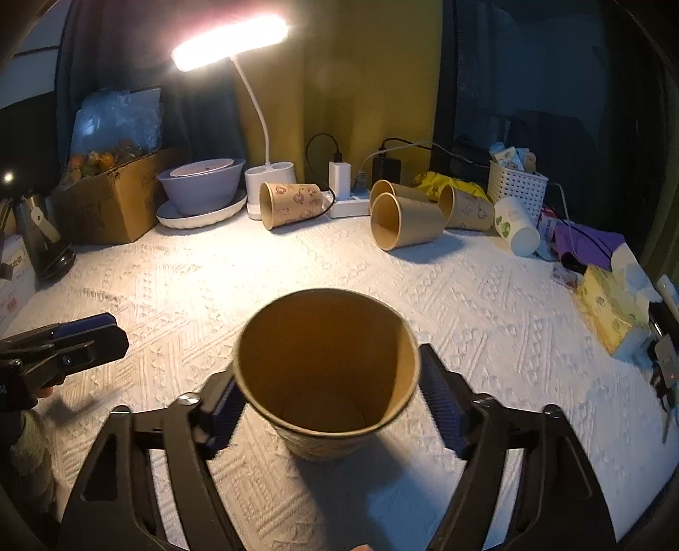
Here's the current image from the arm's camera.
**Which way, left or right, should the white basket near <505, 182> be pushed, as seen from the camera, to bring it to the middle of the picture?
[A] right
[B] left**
B

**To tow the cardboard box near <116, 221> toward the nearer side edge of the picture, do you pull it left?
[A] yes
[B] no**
A

